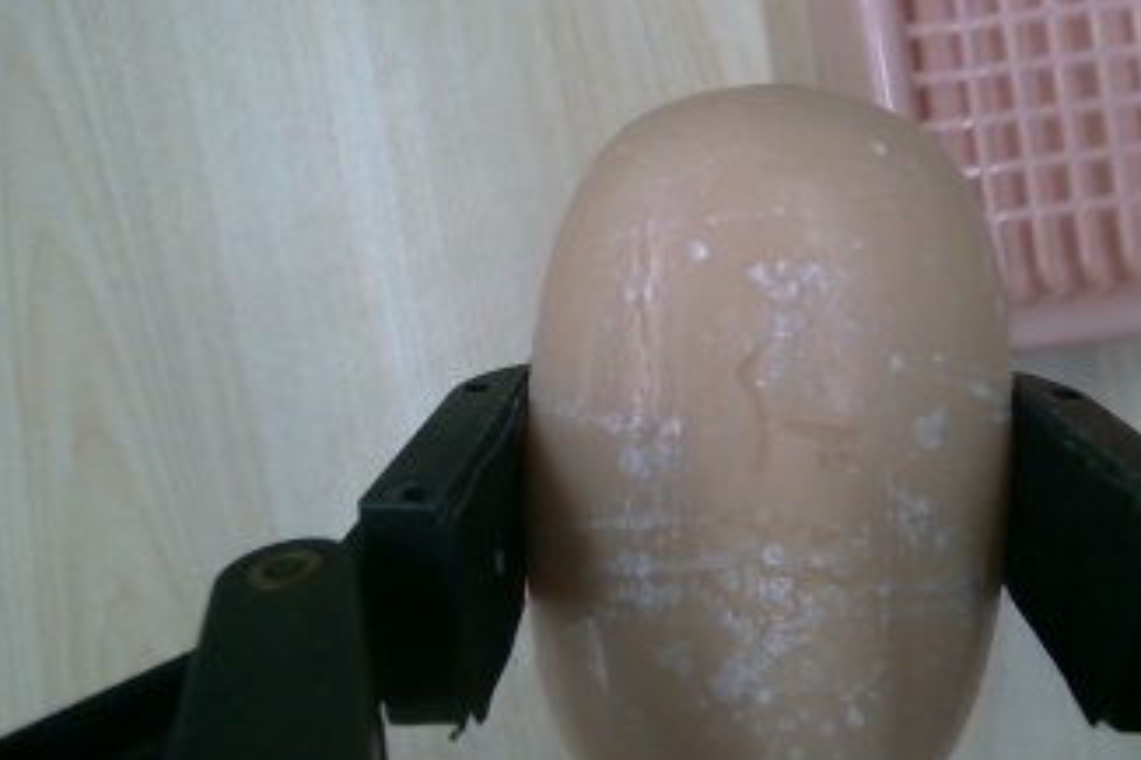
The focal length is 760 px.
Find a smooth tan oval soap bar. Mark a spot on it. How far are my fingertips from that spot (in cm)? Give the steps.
Where the fingertips would meet: at (744, 404), depth ≈ 11.2 cm
Smooth tan oval soap bar: at (764, 439), depth ≈ 7.2 cm
Forward = object depth - fingertip depth = 7.2 - 11.2 = -4.0 cm
Right of the fingertips ≈ -0.1 cm
Down from the fingertips ≈ 0.1 cm
Total distance = √(forward² + right² + down²) = √((-4.0)² + (-0.1)² + 0.1²) = 4.0 cm
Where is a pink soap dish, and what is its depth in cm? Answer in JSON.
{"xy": [1114, 71], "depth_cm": 15.1}
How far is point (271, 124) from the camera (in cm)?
17.0
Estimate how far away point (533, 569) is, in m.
0.08
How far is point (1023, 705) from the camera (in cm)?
16.4
